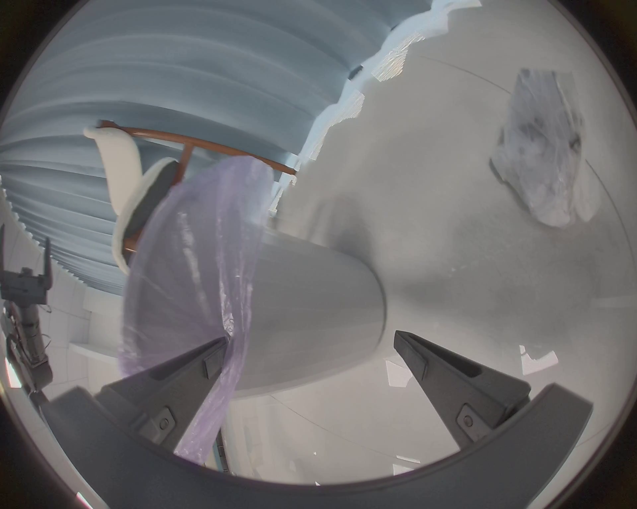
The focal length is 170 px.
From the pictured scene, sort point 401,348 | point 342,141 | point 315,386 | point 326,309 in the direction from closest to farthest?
point 401,348, point 326,309, point 315,386, point 342,141

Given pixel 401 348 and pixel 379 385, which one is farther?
pixel 379 385

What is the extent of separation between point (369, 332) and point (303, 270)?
0.107 metres

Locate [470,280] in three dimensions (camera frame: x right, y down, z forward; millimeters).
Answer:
(147, 25, 129)

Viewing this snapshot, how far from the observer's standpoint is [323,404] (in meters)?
0.252

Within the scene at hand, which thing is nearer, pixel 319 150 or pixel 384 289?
pixel 384 289

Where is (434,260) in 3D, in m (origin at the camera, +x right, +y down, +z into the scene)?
(0.128, 0.007, 0.165)

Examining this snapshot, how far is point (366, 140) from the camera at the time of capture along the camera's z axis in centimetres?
29.7

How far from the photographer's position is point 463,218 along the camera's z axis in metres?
0.143

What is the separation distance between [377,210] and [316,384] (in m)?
0.331

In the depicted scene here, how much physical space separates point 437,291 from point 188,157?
702 millimetres

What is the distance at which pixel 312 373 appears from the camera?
13.9 centimetres

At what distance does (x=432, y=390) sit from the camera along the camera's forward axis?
0.056 m

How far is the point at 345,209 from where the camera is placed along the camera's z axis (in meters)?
0.314

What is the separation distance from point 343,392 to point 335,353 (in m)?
0.147

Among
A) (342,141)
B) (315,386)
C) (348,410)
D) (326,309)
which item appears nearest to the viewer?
(326,309)

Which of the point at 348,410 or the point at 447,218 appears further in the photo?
the point at 348,410

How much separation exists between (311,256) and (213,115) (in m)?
0.536

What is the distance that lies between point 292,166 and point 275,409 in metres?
0.836

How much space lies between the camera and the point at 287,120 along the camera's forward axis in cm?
45.5

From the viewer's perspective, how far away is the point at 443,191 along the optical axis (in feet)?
0.544

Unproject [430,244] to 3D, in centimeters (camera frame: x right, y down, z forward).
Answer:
(12.7, -1.2, 17.3)

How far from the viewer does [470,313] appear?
0.123 meters
